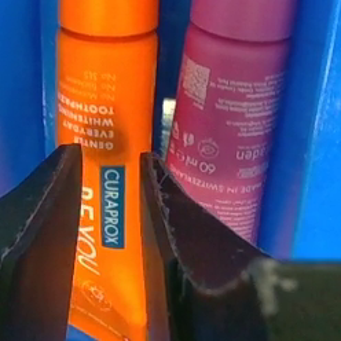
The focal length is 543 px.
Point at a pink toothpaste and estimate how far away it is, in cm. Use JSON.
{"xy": [239, 68], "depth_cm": 14.2}
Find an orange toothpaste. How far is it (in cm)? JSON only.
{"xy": [105, 52], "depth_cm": 14.9}
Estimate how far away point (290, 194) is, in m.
0.15
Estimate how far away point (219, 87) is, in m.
0.15
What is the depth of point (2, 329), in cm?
6.3
